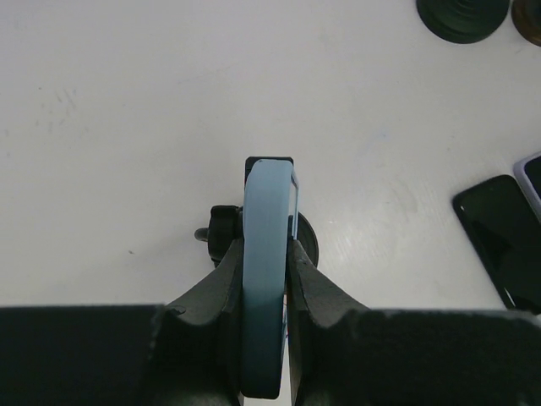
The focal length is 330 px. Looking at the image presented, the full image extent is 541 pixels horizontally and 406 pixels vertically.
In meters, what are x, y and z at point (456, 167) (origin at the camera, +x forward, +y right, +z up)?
(0.386, 0.216, 0.048)

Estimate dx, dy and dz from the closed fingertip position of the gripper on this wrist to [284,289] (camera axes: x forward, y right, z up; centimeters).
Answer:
(-4.7, 0.6, -0.8)

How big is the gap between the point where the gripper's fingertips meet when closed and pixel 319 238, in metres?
0.228

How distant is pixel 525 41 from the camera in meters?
0.413

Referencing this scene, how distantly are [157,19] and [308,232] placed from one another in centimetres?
32.2

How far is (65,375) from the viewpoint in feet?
0.099

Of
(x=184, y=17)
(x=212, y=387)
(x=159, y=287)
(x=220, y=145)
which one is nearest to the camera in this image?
(x=212, y=387)

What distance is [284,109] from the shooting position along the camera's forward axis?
1.292 ft

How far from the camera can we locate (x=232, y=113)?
0.392 m

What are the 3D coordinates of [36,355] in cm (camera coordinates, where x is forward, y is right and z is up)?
(3.1, -2.2, -1.4)

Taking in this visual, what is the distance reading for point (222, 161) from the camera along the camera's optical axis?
0.383 metres

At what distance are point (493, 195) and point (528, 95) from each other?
14.2 centimetres

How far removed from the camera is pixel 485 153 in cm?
38.9

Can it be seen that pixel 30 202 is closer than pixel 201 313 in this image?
No

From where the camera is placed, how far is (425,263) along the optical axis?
14.47 inches

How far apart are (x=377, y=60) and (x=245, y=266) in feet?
1.277

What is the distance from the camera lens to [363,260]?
1.205 ft

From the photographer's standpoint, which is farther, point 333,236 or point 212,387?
point 333,236

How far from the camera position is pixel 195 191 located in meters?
0.377

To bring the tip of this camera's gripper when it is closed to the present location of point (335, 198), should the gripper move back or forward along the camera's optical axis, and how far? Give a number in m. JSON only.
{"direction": "forward", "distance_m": 0.228}

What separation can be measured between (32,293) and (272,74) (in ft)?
1.209

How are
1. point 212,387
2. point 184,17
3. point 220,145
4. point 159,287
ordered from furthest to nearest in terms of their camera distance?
1. point 184,17
2. point 220,145
3. point 159,287
4. point 212,387

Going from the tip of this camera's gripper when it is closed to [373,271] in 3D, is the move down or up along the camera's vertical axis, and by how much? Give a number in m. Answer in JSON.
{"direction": "down", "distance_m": 0.053}

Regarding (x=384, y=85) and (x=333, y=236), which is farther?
(x=384, y=85)

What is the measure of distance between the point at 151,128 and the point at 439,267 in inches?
14.40

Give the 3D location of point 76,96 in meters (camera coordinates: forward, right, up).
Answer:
(0.393, -0.234, 0.134)

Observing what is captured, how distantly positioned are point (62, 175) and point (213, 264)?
203mm
